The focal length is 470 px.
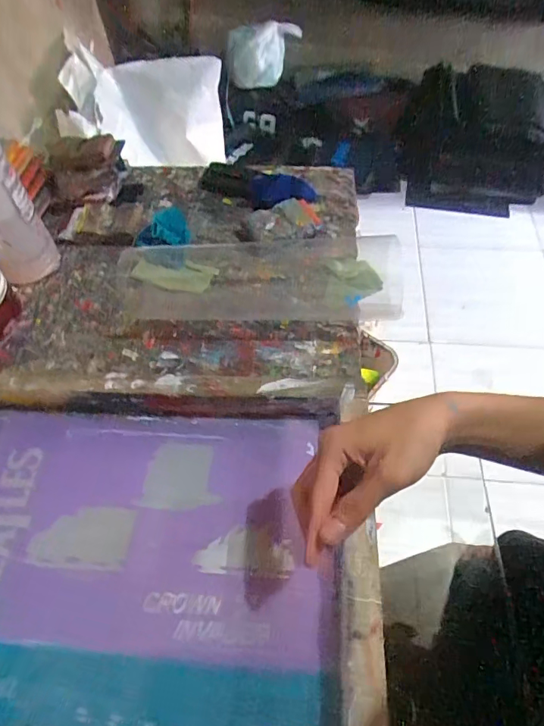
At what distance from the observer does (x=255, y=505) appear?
44.8 cm

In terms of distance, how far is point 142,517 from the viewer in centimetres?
44.2

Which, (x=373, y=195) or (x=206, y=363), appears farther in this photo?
(x=373, y=195)

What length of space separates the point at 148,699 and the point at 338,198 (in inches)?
24.84

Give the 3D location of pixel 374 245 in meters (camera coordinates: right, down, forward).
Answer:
(0.292, -0.333, 1.336)

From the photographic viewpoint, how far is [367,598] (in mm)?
365

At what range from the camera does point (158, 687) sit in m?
0.367

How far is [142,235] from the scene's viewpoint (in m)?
0.637

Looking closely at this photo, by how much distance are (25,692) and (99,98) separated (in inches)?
36.38

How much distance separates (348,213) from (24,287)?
44.5 cm

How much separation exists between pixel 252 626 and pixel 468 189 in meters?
1.600

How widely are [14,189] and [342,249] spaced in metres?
0.404

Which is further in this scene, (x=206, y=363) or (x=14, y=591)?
(x=206, y=363)

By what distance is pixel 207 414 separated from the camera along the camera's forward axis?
49.3cm

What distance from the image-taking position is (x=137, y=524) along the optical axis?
43.8 cm

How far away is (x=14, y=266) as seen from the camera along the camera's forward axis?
57.0 cm

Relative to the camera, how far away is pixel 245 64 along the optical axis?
1563 millimetres

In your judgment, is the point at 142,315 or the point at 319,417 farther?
the point at 142,315

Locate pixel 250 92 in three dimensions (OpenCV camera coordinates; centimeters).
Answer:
(-7.7, -96.6, 168.1)

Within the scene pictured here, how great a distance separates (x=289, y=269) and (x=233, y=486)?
0.942ft

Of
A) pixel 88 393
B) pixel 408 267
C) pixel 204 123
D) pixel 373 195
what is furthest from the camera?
pixel 373 195

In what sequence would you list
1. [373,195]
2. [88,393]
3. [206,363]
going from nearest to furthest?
1. [88,393]
2. [206,363]
3. [373,195]

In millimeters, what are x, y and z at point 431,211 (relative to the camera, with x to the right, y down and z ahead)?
(495, -472, 1460)
